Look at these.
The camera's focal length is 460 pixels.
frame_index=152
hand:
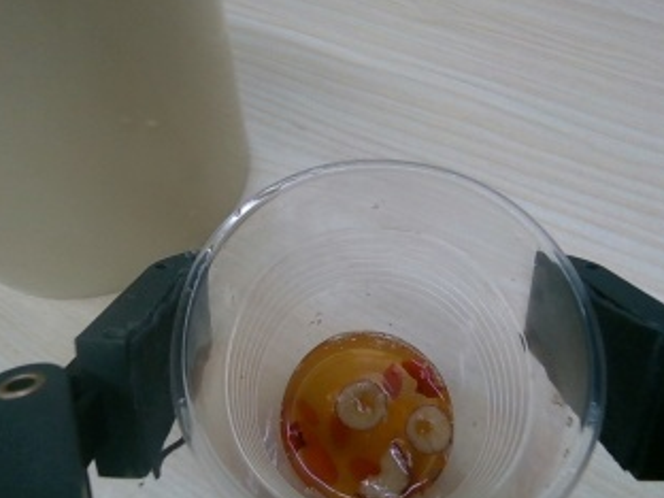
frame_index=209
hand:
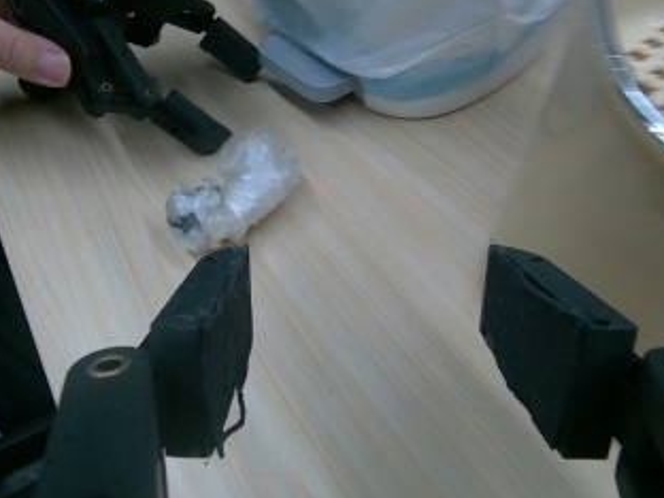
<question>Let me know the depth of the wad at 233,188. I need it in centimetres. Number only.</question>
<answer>22.7</answer>
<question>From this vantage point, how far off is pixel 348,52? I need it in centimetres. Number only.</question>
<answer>25.3</answer>
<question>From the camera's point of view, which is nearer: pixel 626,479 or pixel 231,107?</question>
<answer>pixel 626,479</answer>
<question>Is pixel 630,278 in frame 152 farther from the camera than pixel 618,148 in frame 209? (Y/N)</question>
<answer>Y</answer>
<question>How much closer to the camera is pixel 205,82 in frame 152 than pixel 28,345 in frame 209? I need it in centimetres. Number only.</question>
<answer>13.6</answer>
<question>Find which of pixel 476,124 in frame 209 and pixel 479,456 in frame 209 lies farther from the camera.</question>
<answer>pixel 476,124 in frame 209</answer>
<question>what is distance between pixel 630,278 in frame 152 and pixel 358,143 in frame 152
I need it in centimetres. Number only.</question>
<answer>13.2</answer>
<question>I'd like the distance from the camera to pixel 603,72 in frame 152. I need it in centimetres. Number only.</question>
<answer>25.7</answer>
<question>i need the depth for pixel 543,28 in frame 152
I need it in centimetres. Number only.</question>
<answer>27.7</answer>
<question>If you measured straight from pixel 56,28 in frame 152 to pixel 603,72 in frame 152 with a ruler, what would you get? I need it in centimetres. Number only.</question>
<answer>26.8</answer>
